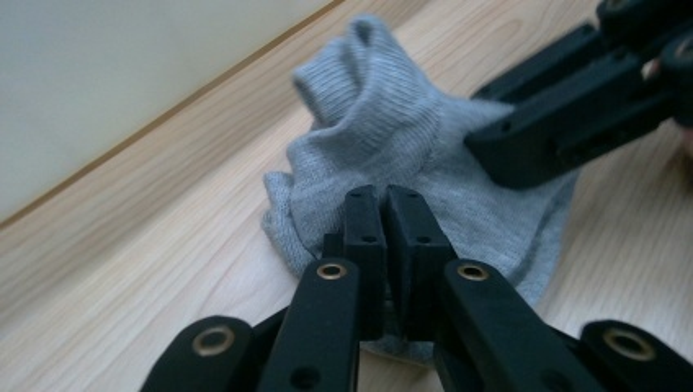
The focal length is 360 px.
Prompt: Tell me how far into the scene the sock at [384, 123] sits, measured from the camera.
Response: roughly 9.0 cm

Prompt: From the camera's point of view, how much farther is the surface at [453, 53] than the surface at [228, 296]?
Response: roughly 5.8 cm

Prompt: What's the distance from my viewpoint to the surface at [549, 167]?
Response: roughly 9.3 cm

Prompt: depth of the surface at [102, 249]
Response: roughly 12.6 cm

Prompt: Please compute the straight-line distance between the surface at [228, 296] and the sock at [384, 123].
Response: roughly 7.4 cm

